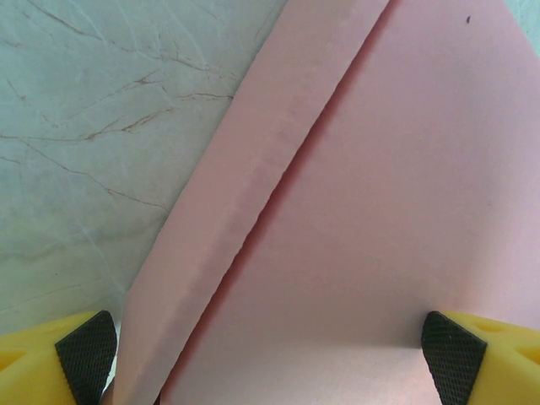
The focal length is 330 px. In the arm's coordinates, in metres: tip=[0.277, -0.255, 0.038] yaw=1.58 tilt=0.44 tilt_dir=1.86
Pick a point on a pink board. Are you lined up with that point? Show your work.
Pink board: pixel (400, 215)
Where the gripper would land: (268, 329)
Gap right in the picture ~ 0.031 m
Gap up in the picture ~ 0.033 m
Picture right, in the arm's axes = (cos(yaw), sin(yaw)) = (cos(1.58), sin(1.58)) = (-0.009, 1.000)
Picture up, in the arm's axes = (-sin(yaw), cos(yaw)) = (-1.000, -0.009)
Move = gap right * picture right + gap up * picture up = 0.031 * (-0.009, 1.000) + 0.033 * (-1.000, -0.009) = (-0.033, 0.031) m
Goal = tip + move = (0.277, -0.255) + (-0.033, 0.031) = (0.244, -0.224) m
Distance to move = sqrt((-0.033)**2 + 0.031**2) = 0.045 m
Lined up (within 0.02 m)? 0.045 >= 0.02, so no
